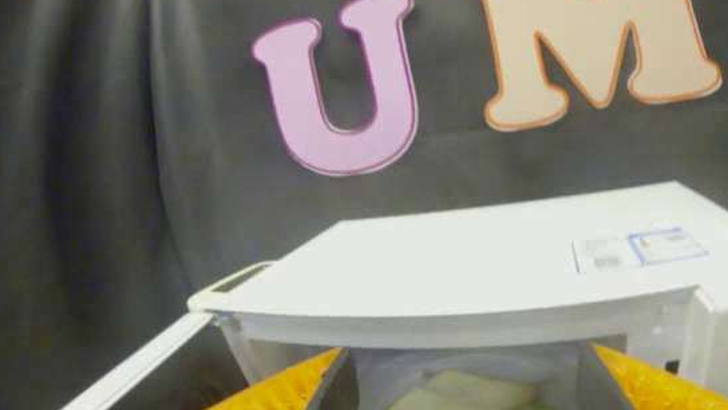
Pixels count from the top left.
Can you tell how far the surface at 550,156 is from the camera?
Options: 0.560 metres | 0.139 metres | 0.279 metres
0.560 metres

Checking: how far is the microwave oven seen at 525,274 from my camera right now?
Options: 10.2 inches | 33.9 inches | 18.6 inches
10.2 inches

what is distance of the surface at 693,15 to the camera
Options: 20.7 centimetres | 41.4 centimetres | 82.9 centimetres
41.4 centimetres

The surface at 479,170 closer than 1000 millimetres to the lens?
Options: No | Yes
Yes

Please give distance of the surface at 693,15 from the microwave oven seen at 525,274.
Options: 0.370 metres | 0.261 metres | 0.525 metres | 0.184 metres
0.525 metres

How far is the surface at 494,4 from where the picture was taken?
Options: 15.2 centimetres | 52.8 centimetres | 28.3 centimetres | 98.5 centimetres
52.8 centimetres

